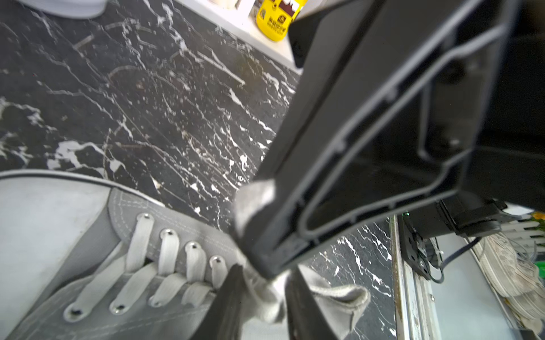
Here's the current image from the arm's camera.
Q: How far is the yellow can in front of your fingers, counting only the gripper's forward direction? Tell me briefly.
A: 0.390 m ahead.
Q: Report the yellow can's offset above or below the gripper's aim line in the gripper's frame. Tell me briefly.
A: 0.168 m up in the tool frame.
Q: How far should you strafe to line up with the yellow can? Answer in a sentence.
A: That's 0.021 m to the right.
